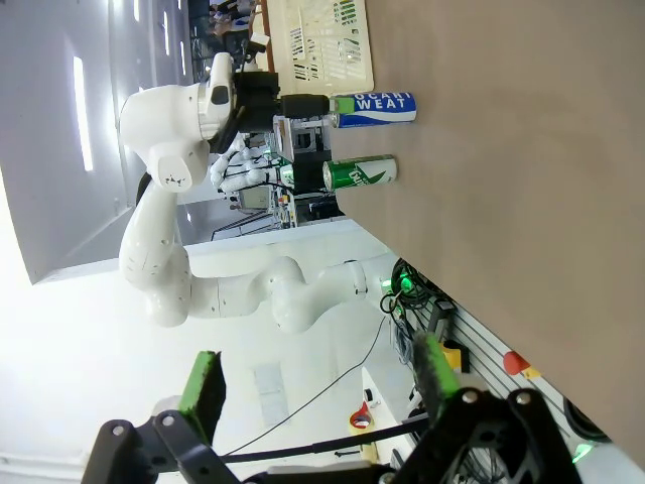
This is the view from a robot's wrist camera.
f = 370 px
How far off is point x=80, y=317 from whoever took this picture? Give it in metres. No need to be exact. Format: JSON

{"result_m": 1.8}

What's the depth of point x=70, y=280 in this frame? Give it in metres. No need to be exact. Format: JSON

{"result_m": 1.7}

the camera and point x=86, y=169 more than 1 m apart? Format: JSON

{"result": true}

Camera distance of point x=51, y=468? Give it in metres. No need to be exact. Format: JSON

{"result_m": 2.1}

Distance of point x=526, y=229 from the lens? Give it in metres. No need to be exact. Format: JSON

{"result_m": 0.4}

